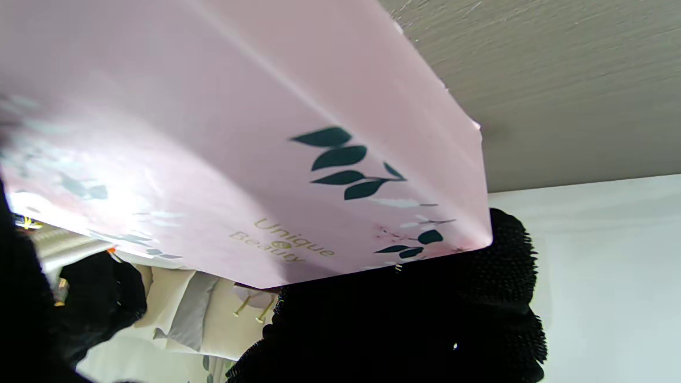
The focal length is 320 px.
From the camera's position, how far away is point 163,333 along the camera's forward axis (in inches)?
26.11

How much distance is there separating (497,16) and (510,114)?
11.4 cm

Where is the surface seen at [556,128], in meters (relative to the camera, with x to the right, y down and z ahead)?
(0.188, -0.054, 0.290)

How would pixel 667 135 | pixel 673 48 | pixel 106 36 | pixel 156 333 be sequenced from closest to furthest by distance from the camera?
pixel 106 36
pixel 673 48
pixel 667 135
pixel 156 333

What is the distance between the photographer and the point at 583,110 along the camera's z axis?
258mm

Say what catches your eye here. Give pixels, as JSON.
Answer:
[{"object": "pink box", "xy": [239, 151]}]

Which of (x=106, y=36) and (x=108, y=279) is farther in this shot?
(x=108, y=279)

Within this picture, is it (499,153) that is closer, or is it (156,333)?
(499,153)

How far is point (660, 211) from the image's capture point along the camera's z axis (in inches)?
14.42

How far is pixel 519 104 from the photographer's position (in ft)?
0.85

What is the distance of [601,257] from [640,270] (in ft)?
0.12

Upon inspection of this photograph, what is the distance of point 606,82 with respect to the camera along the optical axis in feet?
0.73

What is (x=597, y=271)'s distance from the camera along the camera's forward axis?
0.38m

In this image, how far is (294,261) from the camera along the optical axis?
0.317 ft

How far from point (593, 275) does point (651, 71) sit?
25.9 centimetres

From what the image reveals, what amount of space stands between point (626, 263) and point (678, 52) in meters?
0.27

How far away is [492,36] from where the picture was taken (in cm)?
19.4

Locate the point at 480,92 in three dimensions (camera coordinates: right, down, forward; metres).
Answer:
(0.104, -0.074, 0.249)
